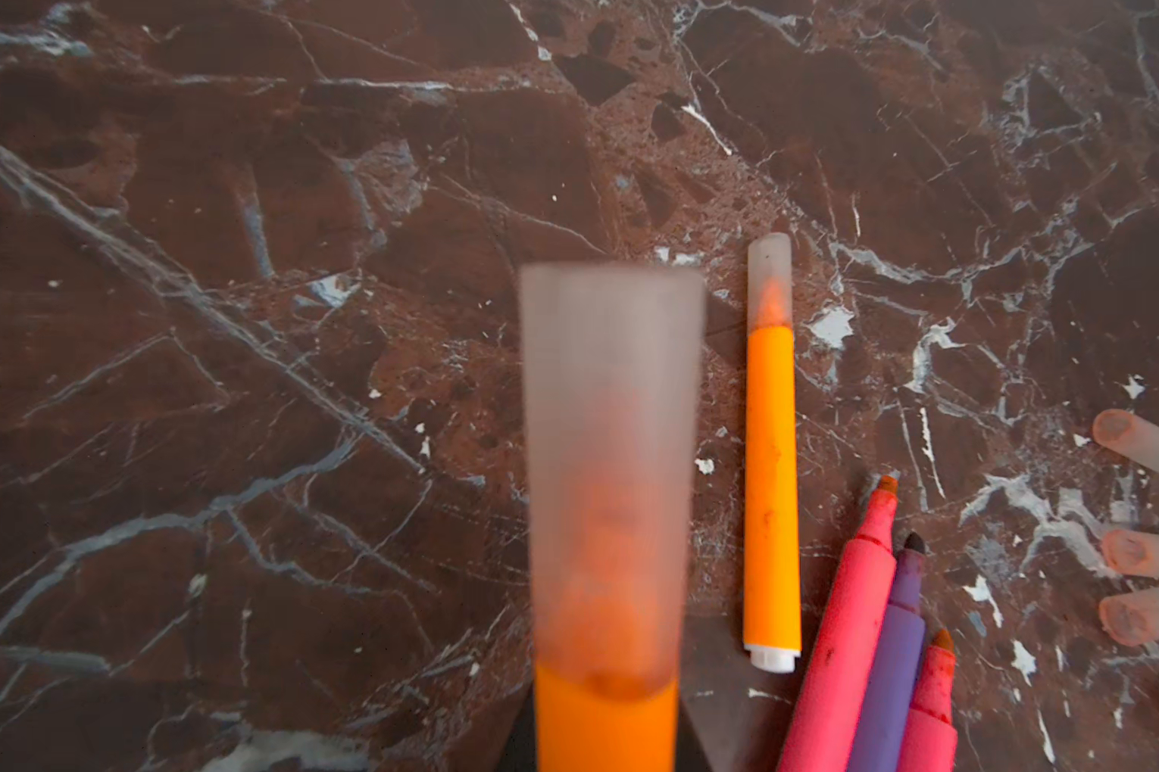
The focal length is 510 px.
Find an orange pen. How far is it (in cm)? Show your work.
Pixel: (772, 511)
Edge pixels: (772, 233), (772, 671)
Size in the image = 671 − 233 = 438 px
True size ≈ 13.3 cm
Depth = focal length × true size ÷ size in the image = 510 × 13.3 ÷ 438 = 15.5 cm
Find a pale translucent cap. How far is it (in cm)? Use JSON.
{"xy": [1135, 438], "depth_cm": 20.5}
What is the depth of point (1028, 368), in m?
0.216
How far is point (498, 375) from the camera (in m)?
0.155
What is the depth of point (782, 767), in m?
0.075
